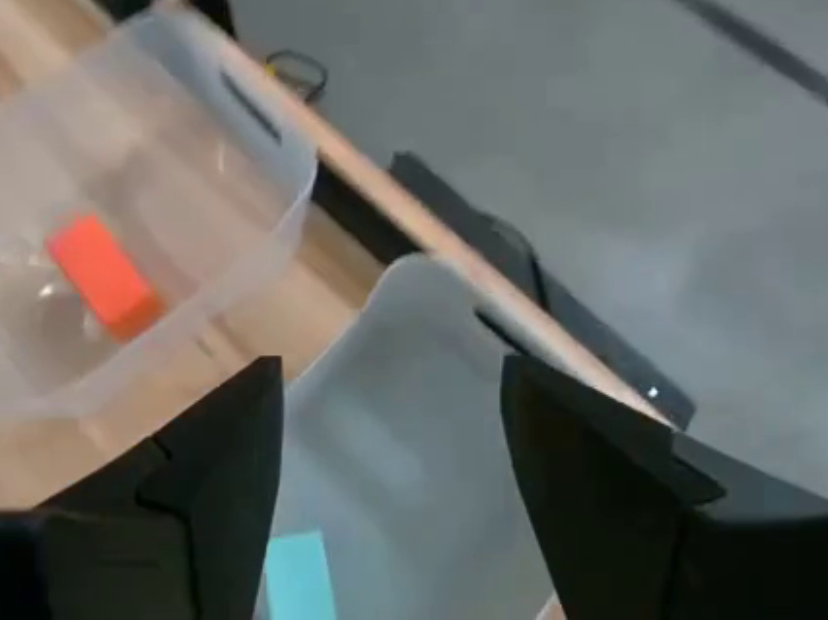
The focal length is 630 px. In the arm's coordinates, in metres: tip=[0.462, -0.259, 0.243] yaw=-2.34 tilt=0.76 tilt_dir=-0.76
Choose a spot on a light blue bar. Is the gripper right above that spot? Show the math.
Light blue bar: at (296, 562)
Going straight down, the gripper lands at: (364, 485)
Offset right in the picture ≈ -0.032 m
Offset up in the picture ≈ -0.037 m
Picture right, in the arm's axes = (cos(yaw), sin(yaw)) = (cos(-2.34), sin(-2.34)) = (-0.696, -0.718)
Picture up, in the arm's axes = (-sin(yaw), cos(yaw)) = (0.718, -0.696)
Move = offset right × picture right + offset up × picture up = -0.032 × (-0.696, -0.718) + (-0.037) × (0.718, -0.696) = (-0.004, 0.049) m
New position = tip + move = (0.462, -0.259) + (-0.004, 0.049) = (0.458, -0.210) m
Distance to move = √((-0.004)² + 0.049²) = 0.049 m
Lined up (within 0.02 m)? 0.049 ≥ 0.02, so no
